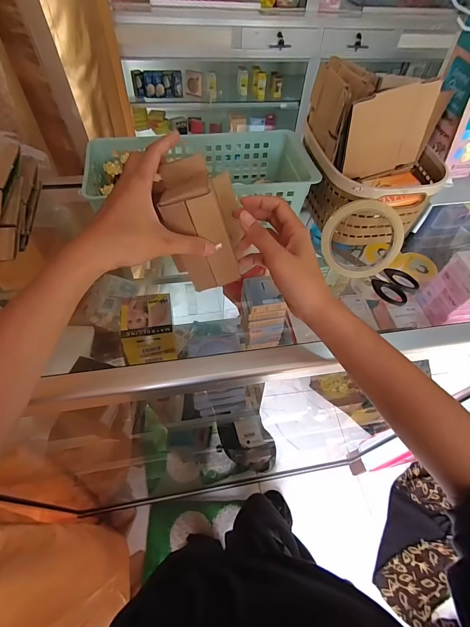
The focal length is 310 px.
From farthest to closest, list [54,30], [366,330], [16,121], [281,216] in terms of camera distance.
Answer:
[54,30], [16,121], [281,216], [366,330]

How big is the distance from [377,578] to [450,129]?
129.8 centimetres

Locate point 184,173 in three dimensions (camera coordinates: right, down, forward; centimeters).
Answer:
(-5.1, -14.1, 31.9)

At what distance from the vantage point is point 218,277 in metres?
0.33

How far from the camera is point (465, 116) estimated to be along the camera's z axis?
1.217 feet

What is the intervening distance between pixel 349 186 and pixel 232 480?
3.285 feet

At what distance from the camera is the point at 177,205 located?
0.29 m

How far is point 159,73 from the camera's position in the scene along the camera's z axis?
58.34 inches

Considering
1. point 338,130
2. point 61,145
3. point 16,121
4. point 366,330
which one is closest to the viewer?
point 366,330

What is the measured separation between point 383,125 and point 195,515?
3.963ft

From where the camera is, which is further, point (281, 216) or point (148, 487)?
point (148, 487)

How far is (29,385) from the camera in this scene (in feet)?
0.81

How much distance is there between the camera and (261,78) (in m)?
1.54

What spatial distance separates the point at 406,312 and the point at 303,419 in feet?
2.59

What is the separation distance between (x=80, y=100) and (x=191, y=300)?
697 mm

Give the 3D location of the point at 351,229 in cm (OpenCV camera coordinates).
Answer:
(16.1, -11.5, 43.3)

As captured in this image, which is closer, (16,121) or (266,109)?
(16,121)

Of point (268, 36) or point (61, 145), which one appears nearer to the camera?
point (61, 145)

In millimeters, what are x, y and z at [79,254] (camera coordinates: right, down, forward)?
(-120, -46, 244)

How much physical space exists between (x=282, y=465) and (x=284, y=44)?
1.78m

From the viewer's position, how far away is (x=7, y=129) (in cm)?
50.1

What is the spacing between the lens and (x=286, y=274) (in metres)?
0.29

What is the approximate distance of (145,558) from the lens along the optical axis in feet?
3.35
